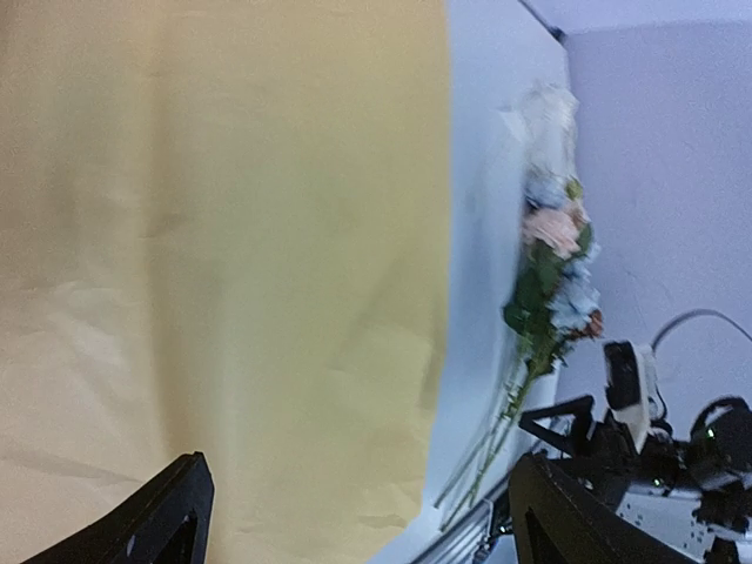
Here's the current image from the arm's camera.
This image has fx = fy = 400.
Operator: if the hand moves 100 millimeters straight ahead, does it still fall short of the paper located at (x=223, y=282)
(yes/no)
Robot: yes
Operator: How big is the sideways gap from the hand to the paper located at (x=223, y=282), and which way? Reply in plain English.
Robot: Laterally, the paper located at (x=223, y=282) lies away from the gripper tips by 81 millimeters to the left.
